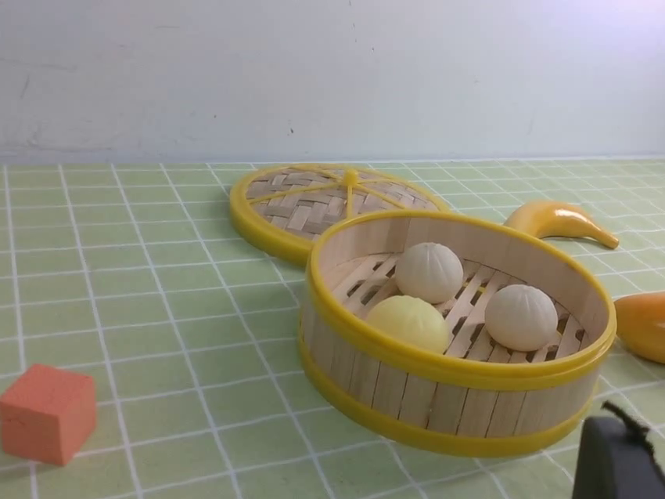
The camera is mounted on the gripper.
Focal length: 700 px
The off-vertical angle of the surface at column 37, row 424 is 1°.
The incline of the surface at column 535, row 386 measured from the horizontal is 88°.
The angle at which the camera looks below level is 26°.
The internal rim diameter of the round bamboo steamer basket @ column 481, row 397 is 21.1 centimetres.
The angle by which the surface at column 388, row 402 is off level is 89°.
